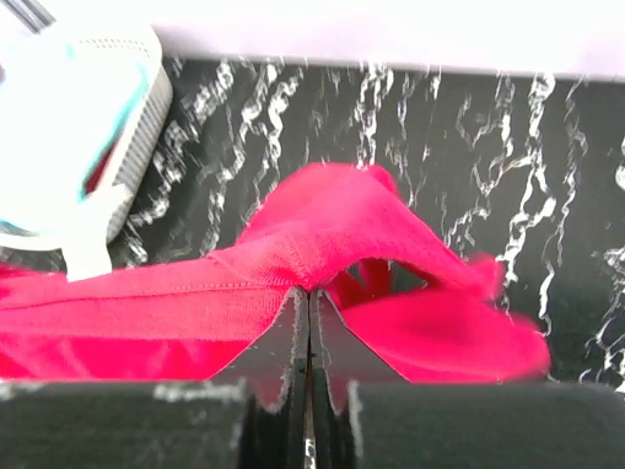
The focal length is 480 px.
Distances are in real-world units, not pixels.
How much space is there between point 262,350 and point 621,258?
545 millimetres

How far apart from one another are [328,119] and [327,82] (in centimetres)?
6.3

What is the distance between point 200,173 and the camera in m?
0.688

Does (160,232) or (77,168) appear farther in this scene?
(160,232)

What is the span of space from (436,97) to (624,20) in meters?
0.219

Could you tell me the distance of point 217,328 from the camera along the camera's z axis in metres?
0.156

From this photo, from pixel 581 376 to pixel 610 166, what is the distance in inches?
9.66

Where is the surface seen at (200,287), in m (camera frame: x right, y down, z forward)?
(-0.037, 0.018, 0.159)

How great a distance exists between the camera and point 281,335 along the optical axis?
0.102 metres

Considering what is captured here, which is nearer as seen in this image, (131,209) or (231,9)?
(231,9)

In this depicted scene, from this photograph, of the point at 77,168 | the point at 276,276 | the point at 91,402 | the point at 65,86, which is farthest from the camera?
the point at 65,86

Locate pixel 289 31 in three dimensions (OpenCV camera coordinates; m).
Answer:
(-0.032, -0.278, 0.657)

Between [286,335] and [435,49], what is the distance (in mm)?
605

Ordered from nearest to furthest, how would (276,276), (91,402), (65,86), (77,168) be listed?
(91,402) < (276,276) < (77,168) < (65,86)

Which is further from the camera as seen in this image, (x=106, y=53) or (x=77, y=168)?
(x=106, y=53)

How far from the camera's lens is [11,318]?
0.182 meters

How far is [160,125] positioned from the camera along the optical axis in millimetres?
724

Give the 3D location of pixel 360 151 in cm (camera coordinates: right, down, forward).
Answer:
(6.3, -11.0, 63.9)

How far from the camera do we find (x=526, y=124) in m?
0.598

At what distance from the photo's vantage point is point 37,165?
60.2 centimetres

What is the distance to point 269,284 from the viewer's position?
14.8 centimetres

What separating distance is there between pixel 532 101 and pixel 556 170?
101mm

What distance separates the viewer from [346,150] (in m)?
0.645
